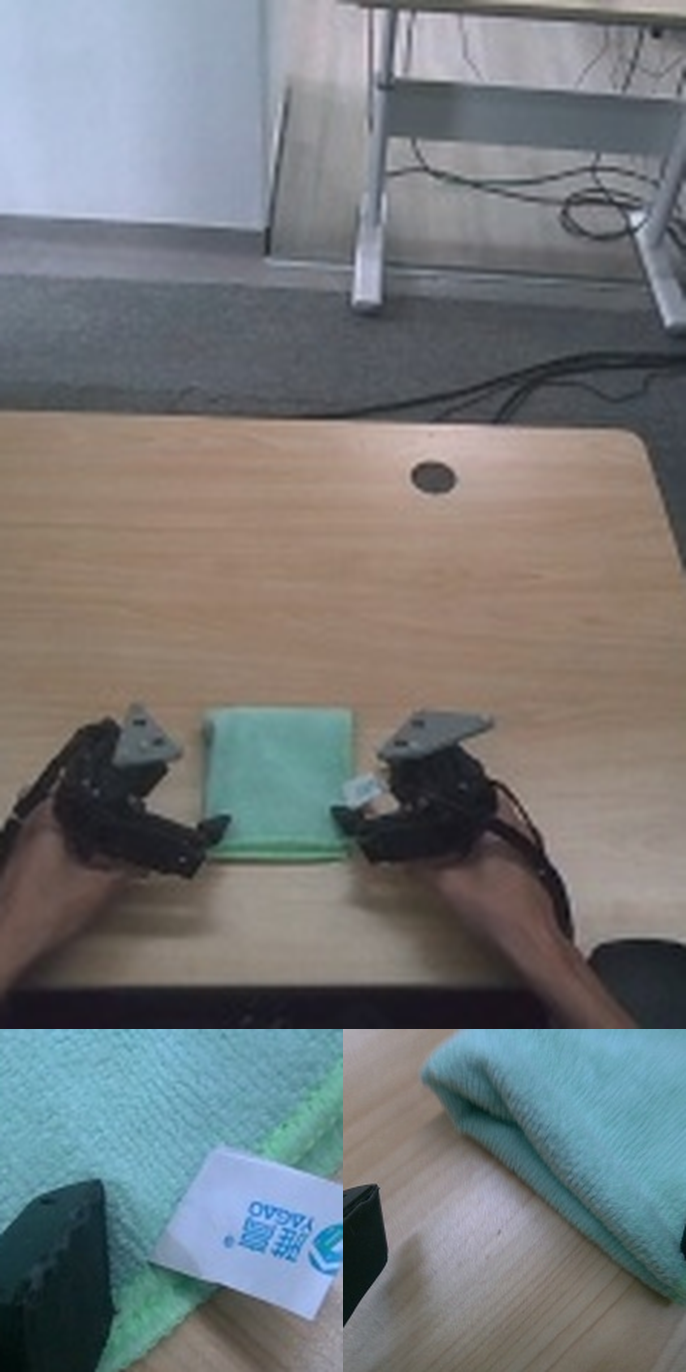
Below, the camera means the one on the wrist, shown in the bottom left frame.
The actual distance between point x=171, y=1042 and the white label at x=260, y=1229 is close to 3.3 cm.
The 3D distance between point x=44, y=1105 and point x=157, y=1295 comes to 3.5 cm.
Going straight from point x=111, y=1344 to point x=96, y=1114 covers 3.6 cm.
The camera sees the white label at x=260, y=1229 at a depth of 9.7 cm.
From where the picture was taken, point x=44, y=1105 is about 10.2 cm away.
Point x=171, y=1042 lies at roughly 10.1 cm from the camera.
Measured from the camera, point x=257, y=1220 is 9.7 cm away.
